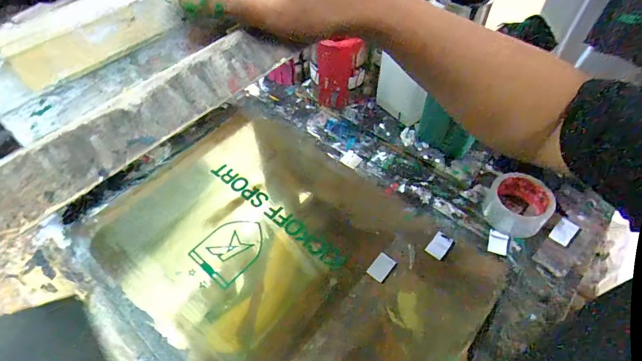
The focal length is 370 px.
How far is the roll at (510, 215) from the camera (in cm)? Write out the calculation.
Opposite edges: (482, 205), (556, 205)
Physical size ≈ 11.8 cm
Apparent size = 556 - 482 = 74 px
Depth = focal length × physical size / apparent size = 370 × 11.8 / 74 = 59.0 cm
